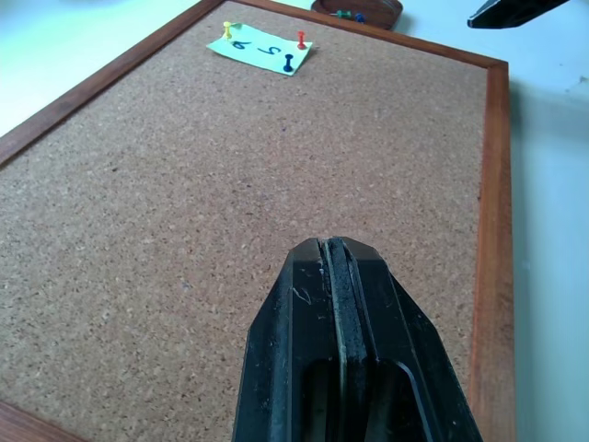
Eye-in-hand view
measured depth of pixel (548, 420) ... 141 millimeters
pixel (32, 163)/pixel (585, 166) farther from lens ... pixel (585, 166)
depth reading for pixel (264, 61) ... 294 millimeters
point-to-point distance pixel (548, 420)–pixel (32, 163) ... 281 millimeters
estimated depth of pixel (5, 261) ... 165 millimeters
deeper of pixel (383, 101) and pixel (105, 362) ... pixel (383, 101)
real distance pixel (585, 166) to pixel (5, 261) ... 340 millimeters
